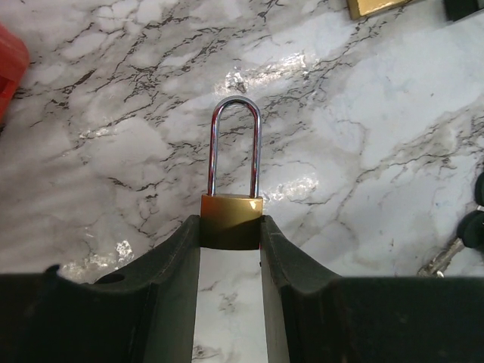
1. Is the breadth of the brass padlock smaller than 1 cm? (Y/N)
N
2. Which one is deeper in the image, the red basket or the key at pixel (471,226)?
the key
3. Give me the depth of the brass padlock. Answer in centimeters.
14.1 cm
